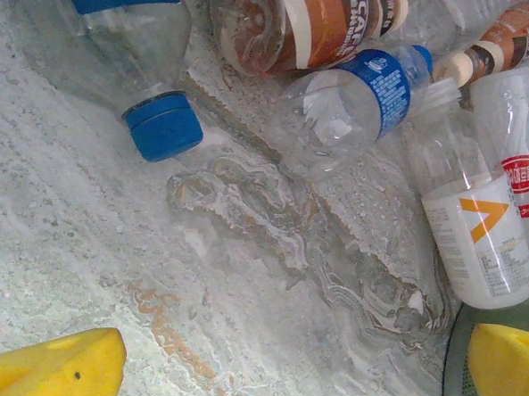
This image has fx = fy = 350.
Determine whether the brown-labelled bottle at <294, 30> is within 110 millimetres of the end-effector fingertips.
no
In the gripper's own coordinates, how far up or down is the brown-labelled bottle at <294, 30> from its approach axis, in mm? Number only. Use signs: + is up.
79
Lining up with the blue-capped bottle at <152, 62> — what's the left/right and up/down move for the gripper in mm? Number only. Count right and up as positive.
[-61, 66]
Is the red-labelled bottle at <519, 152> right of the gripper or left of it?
right
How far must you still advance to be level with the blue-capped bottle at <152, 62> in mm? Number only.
93
